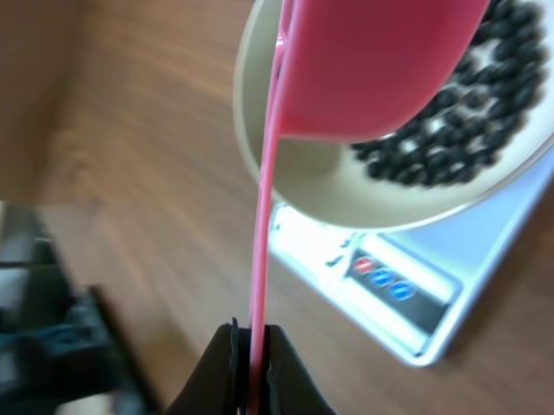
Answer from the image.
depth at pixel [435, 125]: 206 mm
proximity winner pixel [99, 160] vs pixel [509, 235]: pixel [509, 235]
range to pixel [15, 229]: 1991 mm
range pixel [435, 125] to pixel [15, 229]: 2371 mm
